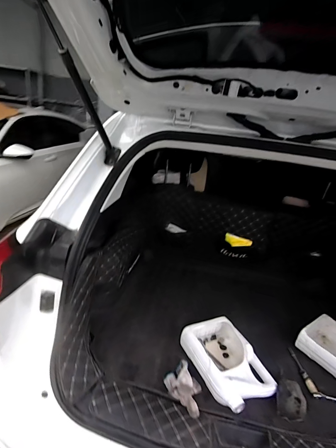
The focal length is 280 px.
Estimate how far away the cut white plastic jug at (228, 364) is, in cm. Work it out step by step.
Edges: (186, 325), (243, 409)
Actual size: about 35.3 cm
Size in pixels = sqrt((243 - 186)^2 + (409 - 325)^2) = 102 px
Distance from the camera = focal length * actual size / size in pixels = 280 * 35.3 / 102 = 96.9 cm
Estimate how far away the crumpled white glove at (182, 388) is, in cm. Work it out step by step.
Edges: (172, 371), (198, 418)
Actual size: about 16.4 cm
Size in pixels = sqrt((198 - 172)^2 + (418 - 371)^2) = 54 px
Distance from the camera = focal length * actual size / size in pixels = 280 * 16.4 / 54 = 85.0 cm
